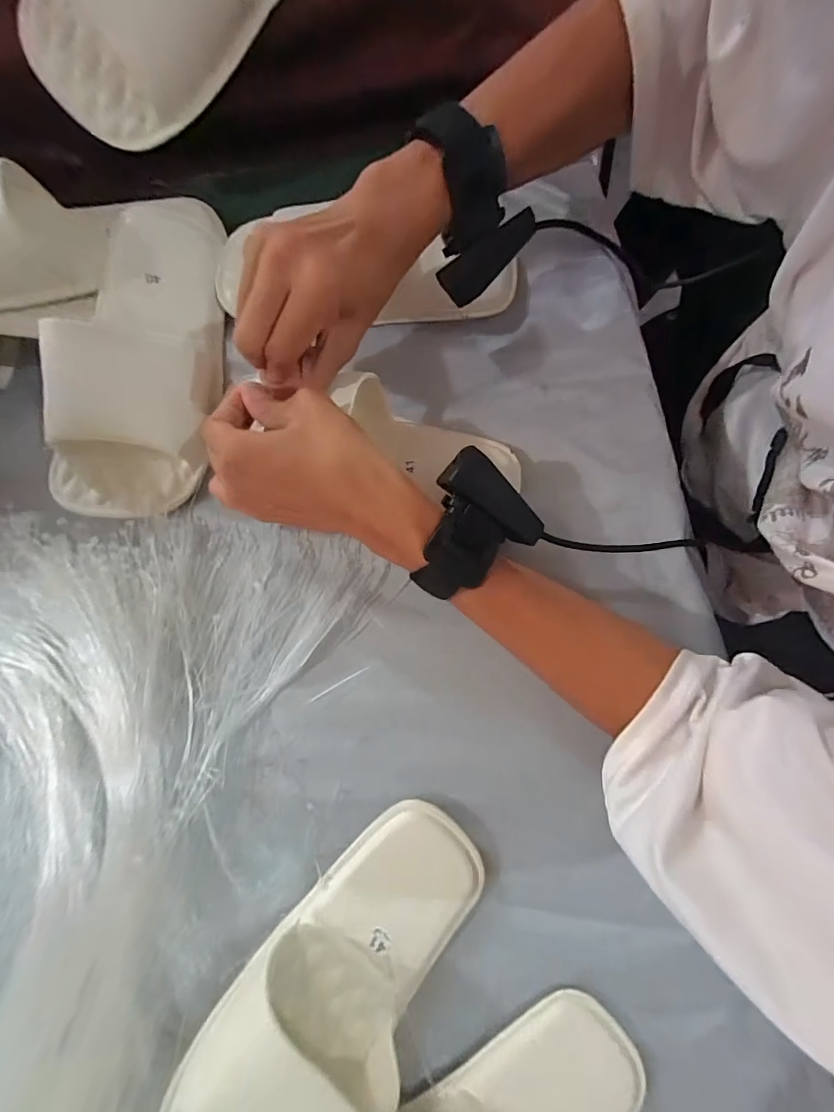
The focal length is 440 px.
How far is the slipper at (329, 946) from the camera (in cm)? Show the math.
Opposite edges: (429, 802), (274, 1111)
Actual span parallel to the image plane ≈ 19.4 cm
Span in pixels = √((429 - 274)² + (1111 - 802)²) = 346 px
Distance from the camera = focal length × actual span / span in pixels = 440 × 19.4 / 346 = 24.7 cm
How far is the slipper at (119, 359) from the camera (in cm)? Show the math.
Opposite edges: (133, 205), (127, 520)
Actual span parallel to the image plane ≈ 22.9 cm
Span in pixels = √((133 - 127)² + (520 - 205)²) = 315 px
Distance from the camera = focal length × actual span / span in pixels = 440 × 22.9 / 315 = 32.0 cm
